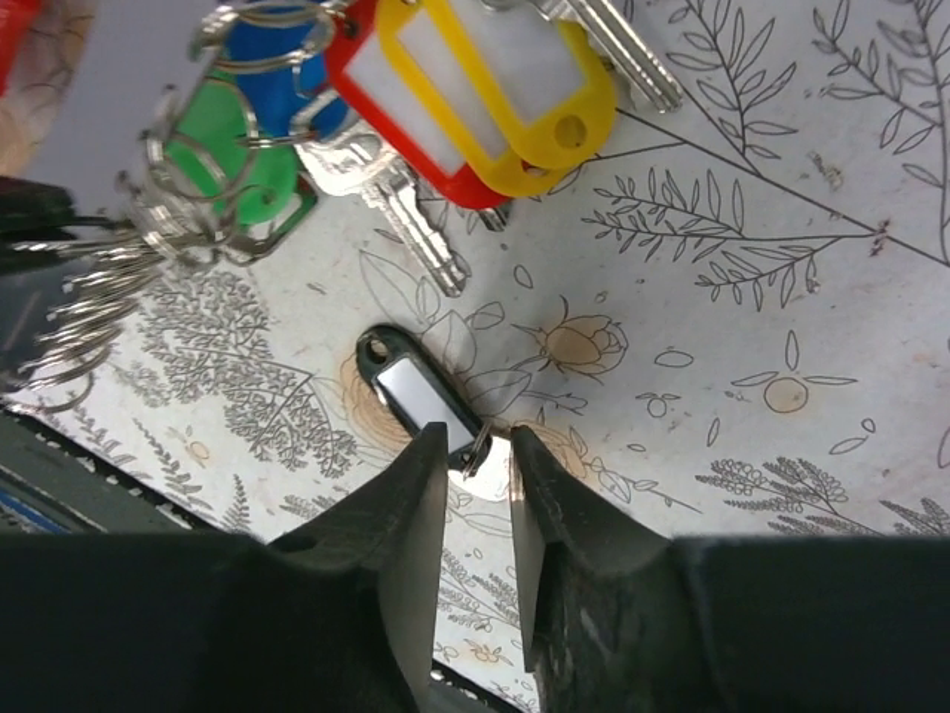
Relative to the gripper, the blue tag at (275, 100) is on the left.
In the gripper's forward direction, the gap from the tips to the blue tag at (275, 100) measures 33 mm.
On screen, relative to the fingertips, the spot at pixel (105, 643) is lower.
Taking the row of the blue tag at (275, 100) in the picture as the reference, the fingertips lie below it.
